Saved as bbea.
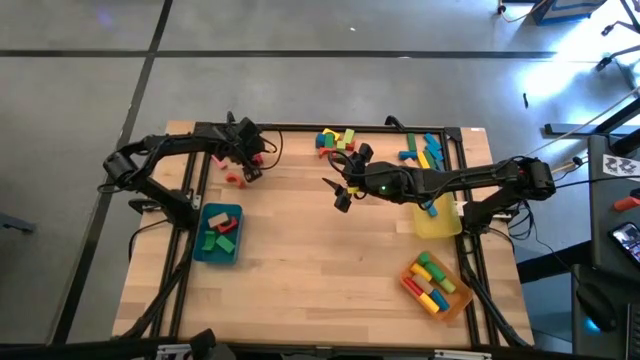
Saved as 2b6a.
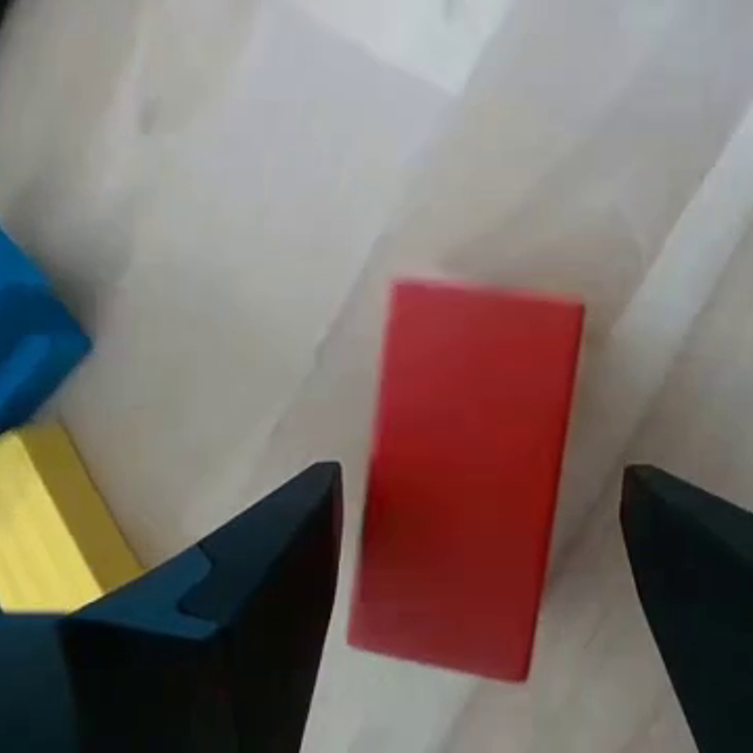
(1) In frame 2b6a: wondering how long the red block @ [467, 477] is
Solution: 0.060 metres
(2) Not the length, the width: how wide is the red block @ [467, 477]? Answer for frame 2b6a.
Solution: 0.029 metres
